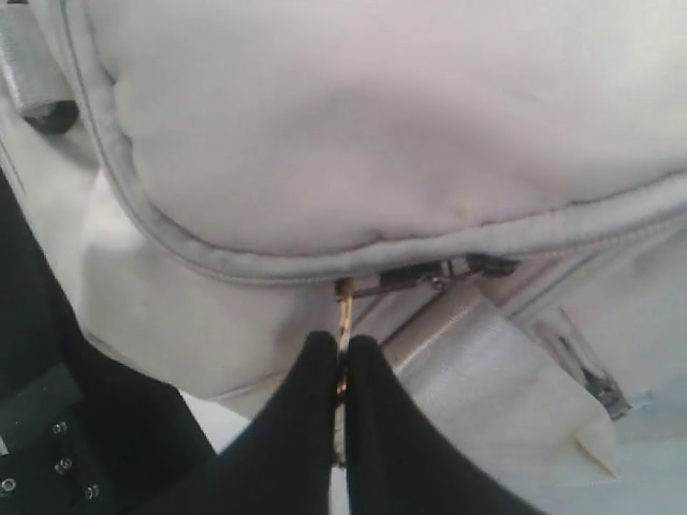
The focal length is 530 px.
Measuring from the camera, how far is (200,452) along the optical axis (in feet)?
1.243

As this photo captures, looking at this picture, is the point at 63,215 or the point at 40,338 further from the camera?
the point at 40,338

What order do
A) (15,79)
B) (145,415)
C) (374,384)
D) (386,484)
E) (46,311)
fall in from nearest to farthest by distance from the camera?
(386,484) → (374,384) → (15,79) → (145,415) → (46,311)

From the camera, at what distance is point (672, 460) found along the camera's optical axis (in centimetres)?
24.6

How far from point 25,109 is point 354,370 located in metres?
0.161

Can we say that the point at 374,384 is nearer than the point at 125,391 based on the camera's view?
Yes

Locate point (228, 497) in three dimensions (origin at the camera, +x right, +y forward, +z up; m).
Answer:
(-0.013, 0.060, -0.030)

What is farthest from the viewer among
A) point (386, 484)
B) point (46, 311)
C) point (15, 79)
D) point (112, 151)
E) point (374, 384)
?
point (46, 311)

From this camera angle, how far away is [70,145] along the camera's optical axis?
19.5 centimetres

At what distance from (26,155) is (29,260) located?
36.5 centimetres

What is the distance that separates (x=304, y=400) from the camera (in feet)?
0.284

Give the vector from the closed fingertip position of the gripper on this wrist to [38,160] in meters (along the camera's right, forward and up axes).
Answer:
(-0.113, 0.079, 0.060)

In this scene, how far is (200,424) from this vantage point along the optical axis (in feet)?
1.176

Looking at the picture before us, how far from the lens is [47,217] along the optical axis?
0.194 m

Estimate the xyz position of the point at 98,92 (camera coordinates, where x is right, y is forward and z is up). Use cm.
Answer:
(-7.2, 15.7, 4.2)

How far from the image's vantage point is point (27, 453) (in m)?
0.373

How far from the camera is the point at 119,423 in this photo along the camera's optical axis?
16.08 inches

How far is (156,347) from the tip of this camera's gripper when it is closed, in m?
0.082

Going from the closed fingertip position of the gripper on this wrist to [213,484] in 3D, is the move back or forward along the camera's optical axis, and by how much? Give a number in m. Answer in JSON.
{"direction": "back", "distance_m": 0.057}

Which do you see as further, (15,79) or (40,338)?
(40,338)

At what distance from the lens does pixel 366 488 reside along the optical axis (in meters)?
0.070

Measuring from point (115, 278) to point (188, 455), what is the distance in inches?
10.27

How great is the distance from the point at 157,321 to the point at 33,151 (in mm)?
86

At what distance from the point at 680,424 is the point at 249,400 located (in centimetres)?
20.1

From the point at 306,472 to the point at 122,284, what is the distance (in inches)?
4.80

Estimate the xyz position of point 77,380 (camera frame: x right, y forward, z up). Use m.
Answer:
(-0.269, 0.543, -0.148)

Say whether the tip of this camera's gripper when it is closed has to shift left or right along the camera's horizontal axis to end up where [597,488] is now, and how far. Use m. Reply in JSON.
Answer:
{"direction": "right", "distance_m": 0.123}
